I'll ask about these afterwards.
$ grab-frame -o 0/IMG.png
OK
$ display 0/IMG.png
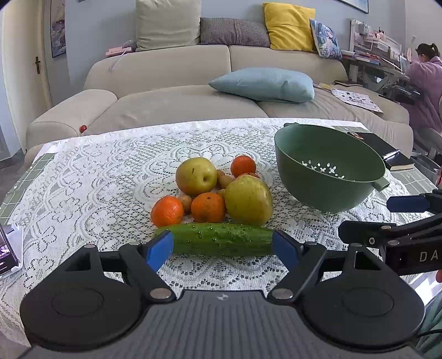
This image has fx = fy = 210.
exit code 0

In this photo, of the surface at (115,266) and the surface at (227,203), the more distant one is the surface at (227,203).
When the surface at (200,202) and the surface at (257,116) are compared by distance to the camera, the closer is the surface at (200,202).
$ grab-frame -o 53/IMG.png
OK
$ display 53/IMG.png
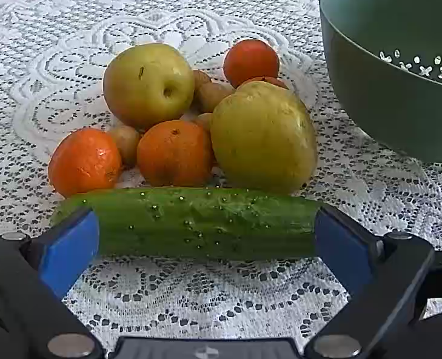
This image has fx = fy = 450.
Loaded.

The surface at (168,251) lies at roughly 23.4 centimetres from the camera.
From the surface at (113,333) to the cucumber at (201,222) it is 7.3 centimetres.
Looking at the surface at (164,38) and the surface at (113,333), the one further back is the surface at (164,38).
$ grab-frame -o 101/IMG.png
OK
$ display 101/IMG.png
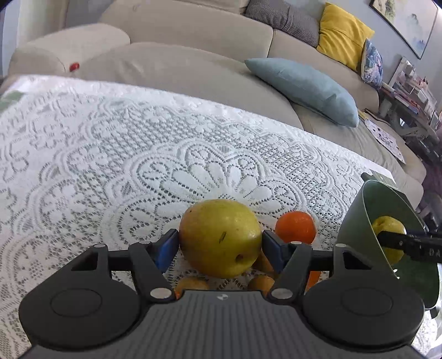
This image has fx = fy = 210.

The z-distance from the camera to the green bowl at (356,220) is 17.4 centimetres.
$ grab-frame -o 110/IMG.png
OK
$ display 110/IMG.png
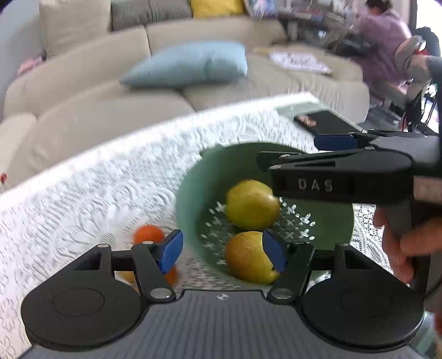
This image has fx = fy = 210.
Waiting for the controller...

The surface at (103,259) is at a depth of 7.4 centimetres.
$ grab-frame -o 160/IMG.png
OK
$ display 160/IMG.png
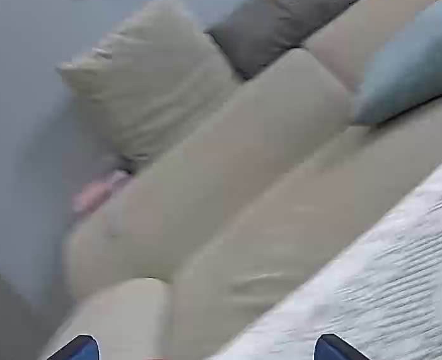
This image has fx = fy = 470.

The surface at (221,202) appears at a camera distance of 130.5 centimetres.
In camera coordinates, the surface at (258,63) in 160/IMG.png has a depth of 141.7 centimetres.
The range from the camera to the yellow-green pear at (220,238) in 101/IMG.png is 13.1 centimetres.
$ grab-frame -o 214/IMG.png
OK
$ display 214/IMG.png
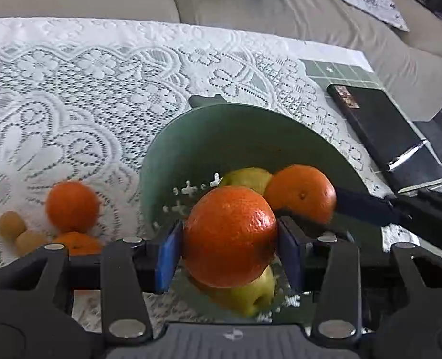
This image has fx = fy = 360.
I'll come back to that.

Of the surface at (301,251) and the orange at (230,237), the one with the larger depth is the orange at (230,237).
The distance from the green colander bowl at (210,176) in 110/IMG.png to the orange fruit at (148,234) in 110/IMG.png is 10.8 centimetres.
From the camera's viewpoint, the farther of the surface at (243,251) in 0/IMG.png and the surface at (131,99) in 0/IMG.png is the surface at (131,99) in 0/IMG.png.
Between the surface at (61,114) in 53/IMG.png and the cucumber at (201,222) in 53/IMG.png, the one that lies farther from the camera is the surface at (61,114) in 53/IMG.png.
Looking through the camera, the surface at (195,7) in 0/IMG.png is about 104.0 centimetres away.
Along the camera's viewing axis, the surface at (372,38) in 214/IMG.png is 81.8 centimetres out.
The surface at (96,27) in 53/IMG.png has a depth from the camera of 44.1 centimetres.
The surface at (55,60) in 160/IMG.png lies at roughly 149.8 centimetres from the camera.
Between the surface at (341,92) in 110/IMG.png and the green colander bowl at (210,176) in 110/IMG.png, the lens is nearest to the green colander bowl at (210,176) in 110/IMG.png.
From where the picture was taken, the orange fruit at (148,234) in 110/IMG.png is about 23.3 centimetres away.
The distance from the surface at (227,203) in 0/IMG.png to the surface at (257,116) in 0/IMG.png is 53.5 centimetres.
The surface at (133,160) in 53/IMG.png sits 29.1 centimetres from the camera.
